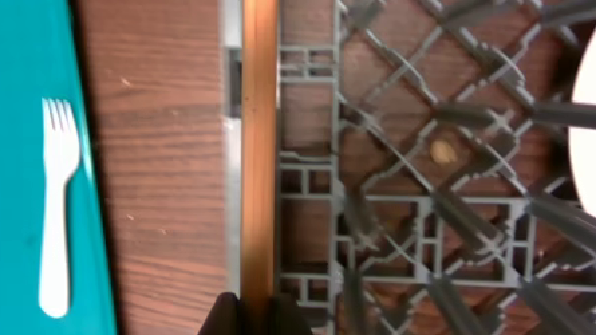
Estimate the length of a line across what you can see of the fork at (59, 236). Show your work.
Physical size ≈ 16.2 cm
Edges: (58, 317), (61, 101)
Size in pixels = √((61 − 58)² + (317 − 101)²) = 216 px
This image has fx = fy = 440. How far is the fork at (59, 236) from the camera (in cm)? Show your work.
Distance = focal length × physical size / size in pixels = 440 × 16.2 / 216 = 33.0 cm
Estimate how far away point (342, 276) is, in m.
0.28
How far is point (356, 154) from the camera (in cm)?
27.7
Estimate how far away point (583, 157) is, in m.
0.23
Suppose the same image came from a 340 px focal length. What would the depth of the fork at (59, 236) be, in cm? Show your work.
Distance = focal length × physical size / size in pixels = 340 × 16.2 / 216 = 25.5 cm
